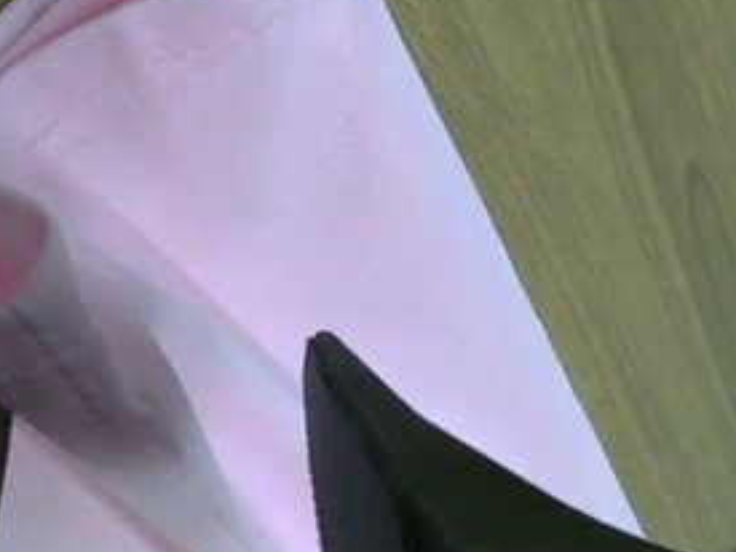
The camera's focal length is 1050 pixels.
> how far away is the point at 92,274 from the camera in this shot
16.4 cm
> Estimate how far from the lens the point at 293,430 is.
21.5 cm
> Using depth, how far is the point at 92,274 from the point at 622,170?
16.1 cm
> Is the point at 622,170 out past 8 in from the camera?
yes
